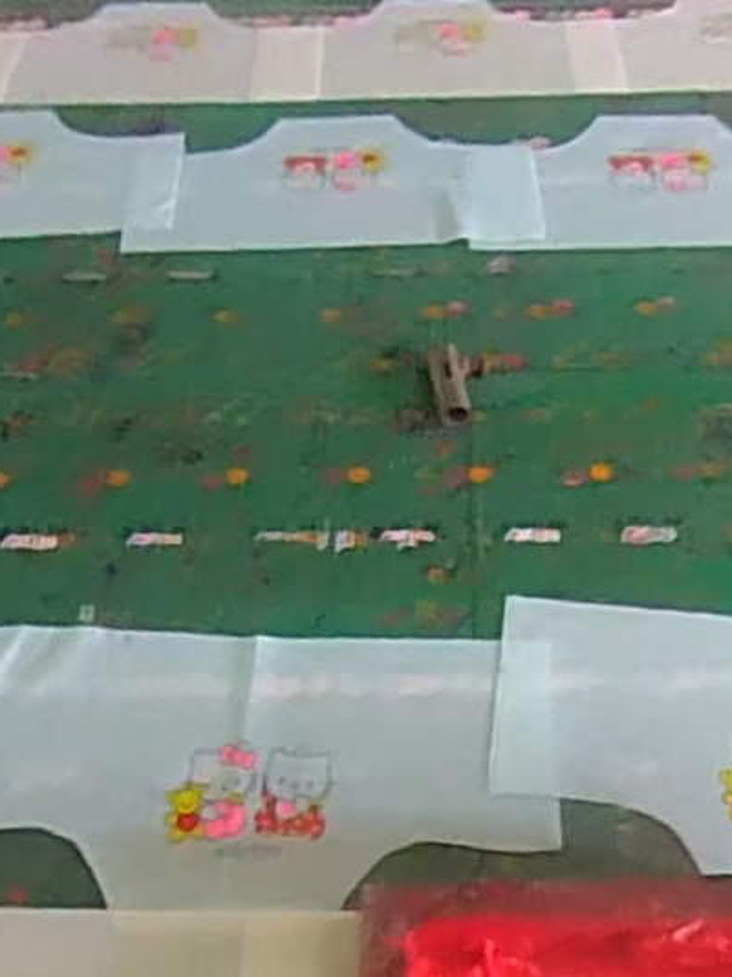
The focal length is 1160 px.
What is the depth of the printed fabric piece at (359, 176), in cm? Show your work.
Edges: (126, 224), (544, 218)
True size ≈ 33.9 cm
Apparent size = √((544 - 126)² + (224 - 218)²) = 418 px
Distance = focal length · true size / apparent size = 1160 · 33.9 / 418 = 94.1 cm
